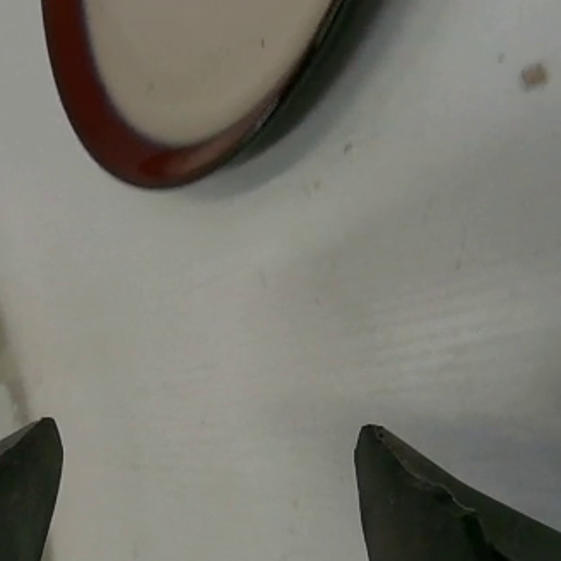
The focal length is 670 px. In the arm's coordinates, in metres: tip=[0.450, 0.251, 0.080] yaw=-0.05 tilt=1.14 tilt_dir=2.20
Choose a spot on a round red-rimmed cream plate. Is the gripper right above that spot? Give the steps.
Round red-rimmed cream plate: pixel (200, 33)
Spot straight below the gripper: (389, 417)
Offset right in the picture ~ -0.085 m
Offset up in the picture ~ 0.126 m
Picture right, in the arm's axes = (cos(yaw), sin(yaw)) = (cos(-0.05), sin(-0.05)) = (0.999, -0.050)
Picture up, in the arm's axes = (-sin(yaw), cos(yaw)) = (0.050, 0.999)
Move = offset right * picture right + offset up * picture up = -0.085 * (0.999, -0.050) + 0.126 * (0.050, 0.999) = (-0.079, 0.130) m
New position = tip + move = (0.450, 0.251) + (-0.079, 0.130) = (0.371, 0.381) m
Distance to move = sqrt((-0.079)**2 + 0.130**2) = 0.152 m
Lined up (within 0.02 m)? 0.152 >= 0.02, so no
